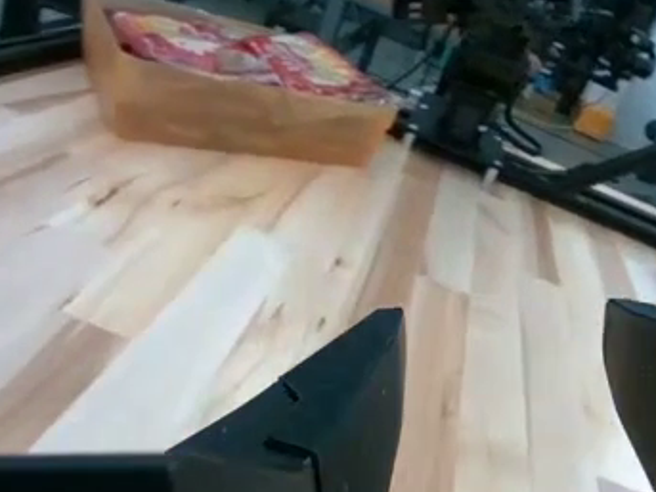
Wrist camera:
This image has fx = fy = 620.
What depth does the camera see pixel 381,209 at? I need it in centimetres. Roughly is fine.
Answer:
56 cm
For this image, is the camera closer to pixel 482,127 or not, when compared with the basket at 226,100? Reply YES or NO.
Answer:
NO
Guess how far pixel 502,448 is from the lens. I need it in centimetres. Roughly is fine.
Answer:
35 cm
What depth does the camera see pixel 635,169 at? I need it in centimetres. Roughly is fine.
Answer:
70 cm
Is pixel 245,152 in front of pixel 458,320, as seen from the camera? Reply YES or NO.
Answer:
NO
Quick one: depth of pixel 534,335? I need it in centimetres. Roughly is fine.
Answer:
46 cm
Next, the distance between pixel 381,209 and the basket at 226,100. I need it in centimetres. Roughly is fine.
Answer:
16 cm
